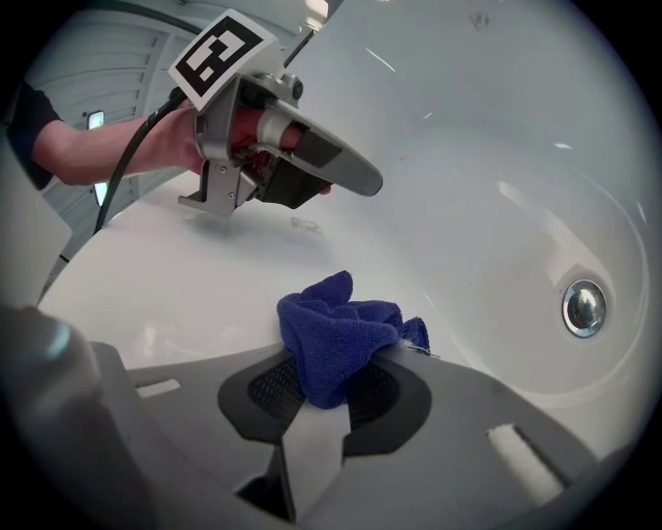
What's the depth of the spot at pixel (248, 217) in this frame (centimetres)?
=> 21.5
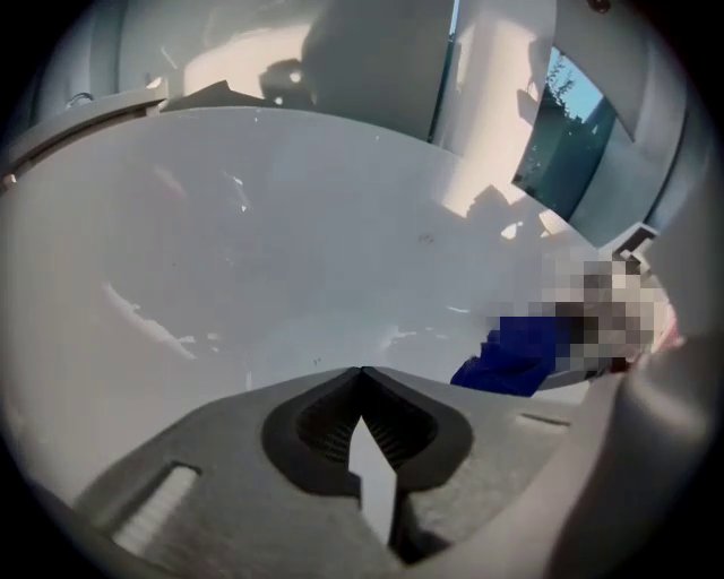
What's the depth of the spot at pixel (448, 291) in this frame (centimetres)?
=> 49.0
